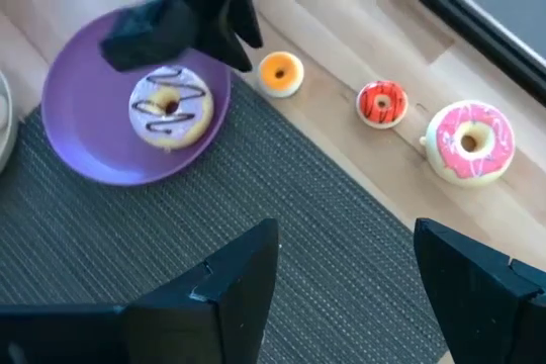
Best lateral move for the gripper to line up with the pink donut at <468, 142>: right.
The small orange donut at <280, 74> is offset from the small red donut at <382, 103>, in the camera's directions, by 0.106 m to the left, 0.033 m up and 0.009 m forward.
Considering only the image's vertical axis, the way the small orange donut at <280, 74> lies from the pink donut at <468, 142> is up.
